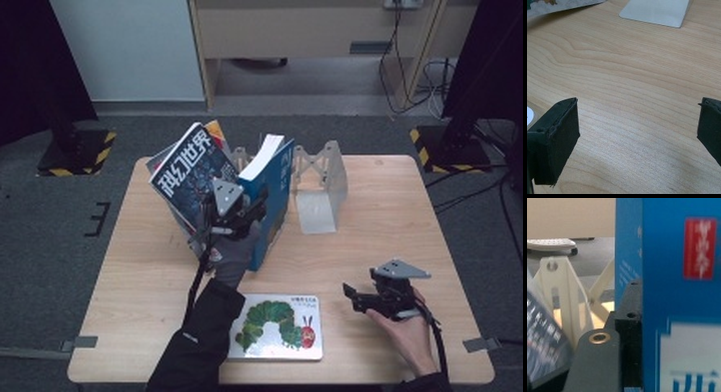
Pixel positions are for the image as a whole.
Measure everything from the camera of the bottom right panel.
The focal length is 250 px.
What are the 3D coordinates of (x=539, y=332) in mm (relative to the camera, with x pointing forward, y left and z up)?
(226, 70, -31)

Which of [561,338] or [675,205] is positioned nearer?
[675,205]

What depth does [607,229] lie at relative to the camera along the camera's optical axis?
1.488m

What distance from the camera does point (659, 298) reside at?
0.060 meters

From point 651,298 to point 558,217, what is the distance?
1.427 metres

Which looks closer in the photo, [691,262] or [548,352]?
[691,262]

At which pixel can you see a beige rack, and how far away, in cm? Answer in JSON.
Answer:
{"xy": [561, 295], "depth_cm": 26.2}

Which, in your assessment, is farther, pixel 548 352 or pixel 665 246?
pixel 548 352

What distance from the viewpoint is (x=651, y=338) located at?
0.213ft

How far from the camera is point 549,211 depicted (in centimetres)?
135.2

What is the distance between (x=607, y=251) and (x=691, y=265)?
6.825 ft

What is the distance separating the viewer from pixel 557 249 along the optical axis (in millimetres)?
1945

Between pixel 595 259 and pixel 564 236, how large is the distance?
1.760 ft

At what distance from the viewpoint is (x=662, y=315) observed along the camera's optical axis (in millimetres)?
62

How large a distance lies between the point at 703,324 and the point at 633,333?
0.088 ft

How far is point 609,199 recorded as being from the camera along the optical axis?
54.72 inches

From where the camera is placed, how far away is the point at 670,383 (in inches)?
2.71

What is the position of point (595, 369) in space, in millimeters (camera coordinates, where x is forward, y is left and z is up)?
(63, 6, -18)
